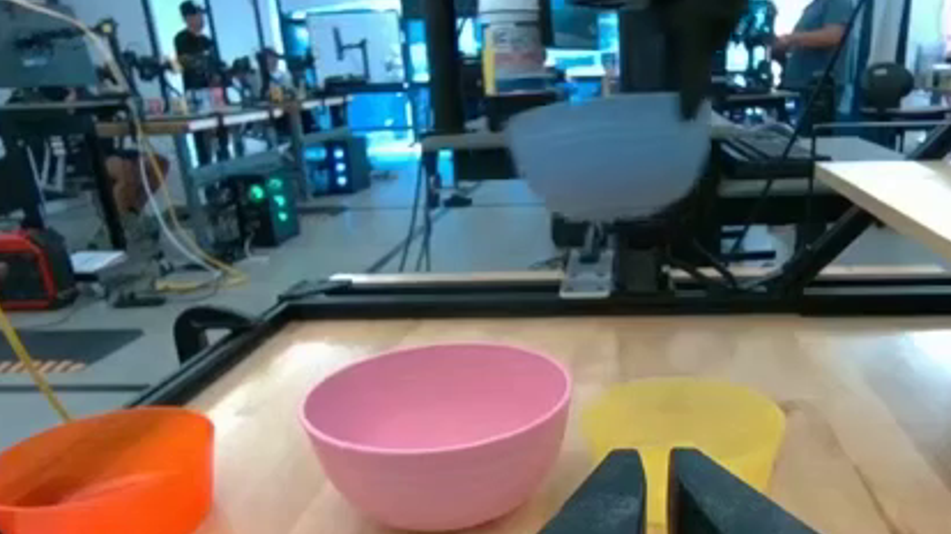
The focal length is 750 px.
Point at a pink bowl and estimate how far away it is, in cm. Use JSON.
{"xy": [436, 422], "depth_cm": 47.4}
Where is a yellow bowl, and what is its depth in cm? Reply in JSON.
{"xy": [657, 415], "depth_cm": 48.2}
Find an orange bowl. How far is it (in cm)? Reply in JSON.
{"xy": [63, 482], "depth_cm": 43.9}
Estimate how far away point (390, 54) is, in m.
4.520
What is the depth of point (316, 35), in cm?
441.4
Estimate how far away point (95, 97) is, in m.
3.530
